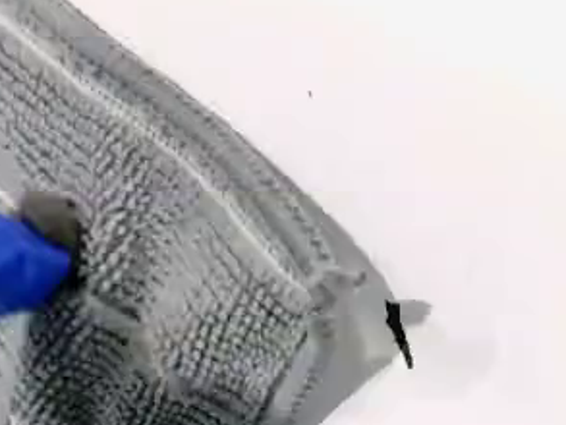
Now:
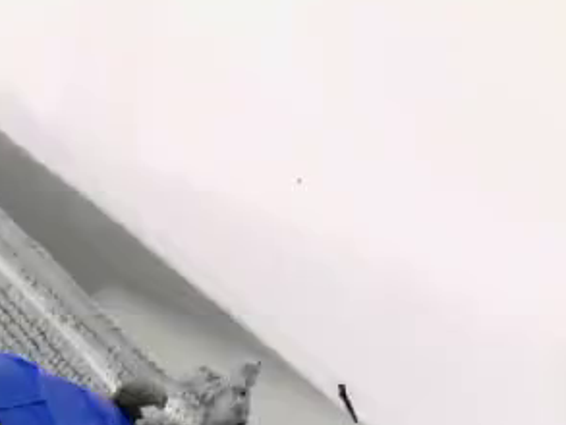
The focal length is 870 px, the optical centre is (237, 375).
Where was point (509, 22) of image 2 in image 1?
out of view
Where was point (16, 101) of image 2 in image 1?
out of view
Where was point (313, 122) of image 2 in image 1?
out of view
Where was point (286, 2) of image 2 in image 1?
out of view
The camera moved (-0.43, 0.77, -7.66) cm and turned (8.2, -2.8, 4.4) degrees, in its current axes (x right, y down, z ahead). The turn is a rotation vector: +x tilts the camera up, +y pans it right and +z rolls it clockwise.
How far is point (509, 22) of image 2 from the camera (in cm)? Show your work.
Same point in image 1: out of view, so can't triangulate
Depth by eye: about 14.5 cm
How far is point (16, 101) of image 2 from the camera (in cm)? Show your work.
Same point in image 1: out of view, so can't triangulate
Depth by eye: about 21.3 cm
